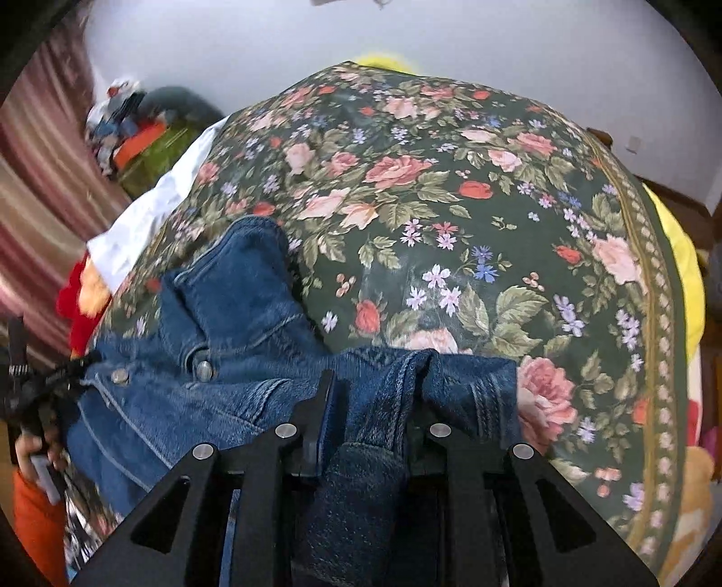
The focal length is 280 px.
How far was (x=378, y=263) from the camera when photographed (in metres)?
0.175

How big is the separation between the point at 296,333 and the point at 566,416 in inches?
6.60

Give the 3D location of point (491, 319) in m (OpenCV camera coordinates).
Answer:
(0.073, 0.009, 0.147)

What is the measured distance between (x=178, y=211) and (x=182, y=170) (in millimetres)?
196

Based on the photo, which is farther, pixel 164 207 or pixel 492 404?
pixel 164 207

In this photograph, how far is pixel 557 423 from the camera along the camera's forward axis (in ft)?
0.385

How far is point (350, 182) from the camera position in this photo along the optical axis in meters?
0.249

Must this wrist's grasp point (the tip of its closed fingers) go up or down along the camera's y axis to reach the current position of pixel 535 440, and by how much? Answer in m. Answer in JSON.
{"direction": "down", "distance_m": 0.040}

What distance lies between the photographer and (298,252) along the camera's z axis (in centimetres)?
20.4

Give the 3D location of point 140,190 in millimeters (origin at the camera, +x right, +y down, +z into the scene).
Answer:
(-1241, -629, 1065)

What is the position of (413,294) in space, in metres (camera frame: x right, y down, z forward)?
(0.029, -0.006, 0.163)

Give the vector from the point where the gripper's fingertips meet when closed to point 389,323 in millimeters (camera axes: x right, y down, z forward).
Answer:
(14, -25, 35)

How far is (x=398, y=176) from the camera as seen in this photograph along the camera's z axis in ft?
0.742

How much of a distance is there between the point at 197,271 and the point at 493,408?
0.222 m

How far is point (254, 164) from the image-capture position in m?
0.356

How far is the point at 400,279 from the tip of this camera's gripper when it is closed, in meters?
0.067

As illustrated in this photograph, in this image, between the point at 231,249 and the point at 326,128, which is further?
the point at 326,128

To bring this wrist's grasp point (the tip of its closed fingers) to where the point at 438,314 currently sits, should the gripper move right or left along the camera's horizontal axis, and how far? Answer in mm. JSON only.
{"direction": "right", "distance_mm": 42}

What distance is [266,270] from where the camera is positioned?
0.543 ft

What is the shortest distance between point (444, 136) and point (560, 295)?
0.225m

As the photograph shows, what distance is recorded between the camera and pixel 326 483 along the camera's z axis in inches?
2.54

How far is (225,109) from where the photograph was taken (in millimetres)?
1075

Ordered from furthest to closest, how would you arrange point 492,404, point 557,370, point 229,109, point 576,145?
point 229,109
point 576,145
point 557,370
point 492,404

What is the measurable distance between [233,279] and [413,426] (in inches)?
5.86

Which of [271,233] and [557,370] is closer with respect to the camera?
[557,370]

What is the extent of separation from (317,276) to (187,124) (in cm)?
157.6

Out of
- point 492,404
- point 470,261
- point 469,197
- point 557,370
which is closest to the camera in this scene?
point 492,404
